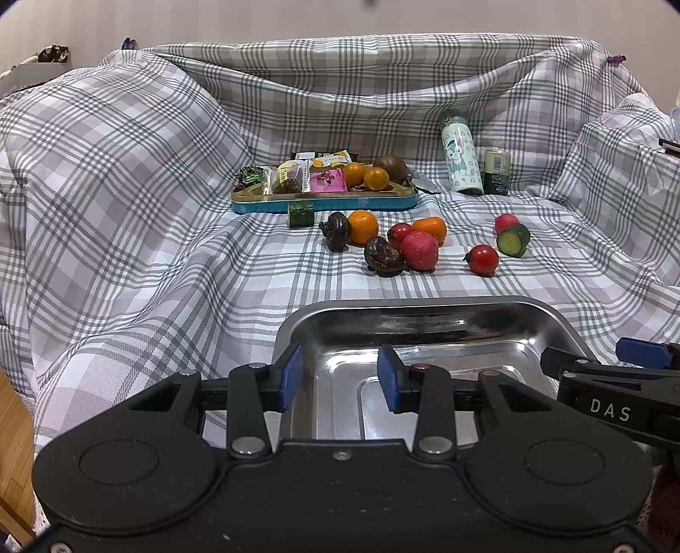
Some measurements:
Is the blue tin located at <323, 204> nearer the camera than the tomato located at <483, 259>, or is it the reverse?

The tomato

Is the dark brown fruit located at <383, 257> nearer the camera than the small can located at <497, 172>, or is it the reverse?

The dark brown fruit

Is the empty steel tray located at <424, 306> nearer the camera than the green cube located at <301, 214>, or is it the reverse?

The empty steel tray

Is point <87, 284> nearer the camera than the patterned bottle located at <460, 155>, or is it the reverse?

Point <87, 284>

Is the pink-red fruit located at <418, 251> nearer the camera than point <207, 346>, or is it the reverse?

Point <207, 346>

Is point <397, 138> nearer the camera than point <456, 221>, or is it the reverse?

Point <456, 221>

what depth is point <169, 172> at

41.8 cm

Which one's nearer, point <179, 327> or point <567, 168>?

Point <179, 327>

